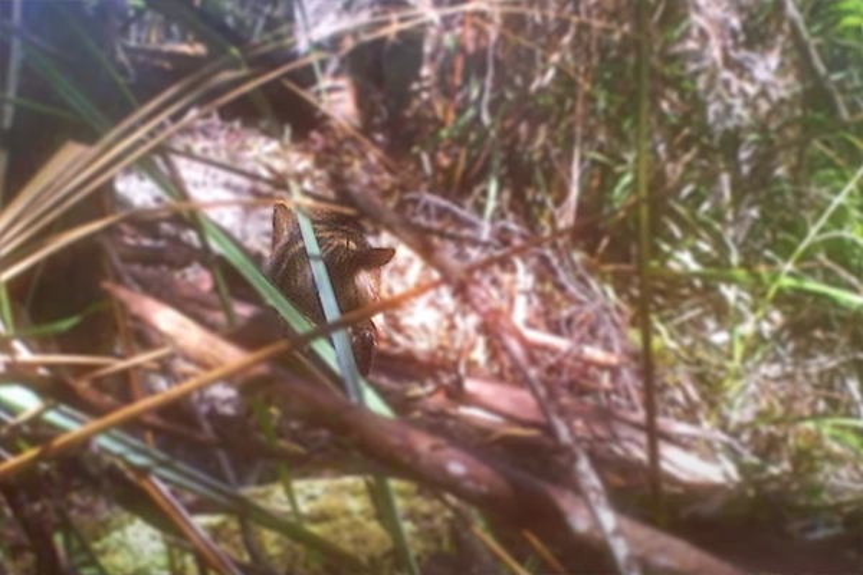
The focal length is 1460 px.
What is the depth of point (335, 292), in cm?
147.7
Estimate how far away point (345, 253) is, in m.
1.450
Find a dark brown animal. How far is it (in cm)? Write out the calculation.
Position in the image: (340, 269)
Opposite edges: (279, 204), (376, 344)
Size in pixels = √((376 - 279)² + (344 - 204)²) = 170 px
Physical size ≈ 17.0 cm
Distance = focal length · physical size / size in pixels = 1460 · 17.0 / 170 = 146.0 cm
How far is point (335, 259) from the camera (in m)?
1.454
